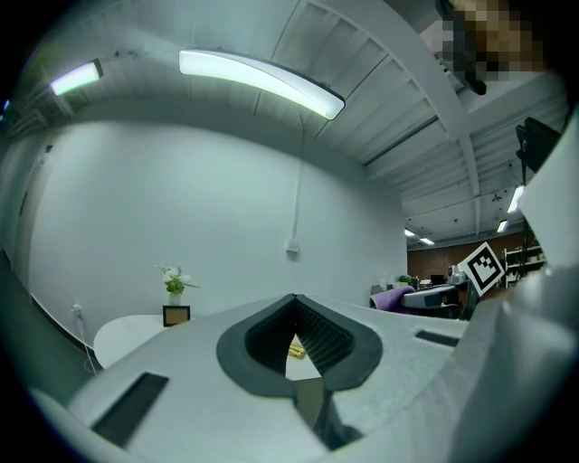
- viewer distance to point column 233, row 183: 0.96 m
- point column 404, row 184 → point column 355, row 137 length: 1.24 m
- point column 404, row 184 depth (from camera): 1.76 m
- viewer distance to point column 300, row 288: 1.01 m
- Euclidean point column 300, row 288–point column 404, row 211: 3.00 m
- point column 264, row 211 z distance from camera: 1.02 m
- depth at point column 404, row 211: 2.50 m
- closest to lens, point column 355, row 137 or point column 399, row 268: Point column 355, row 137
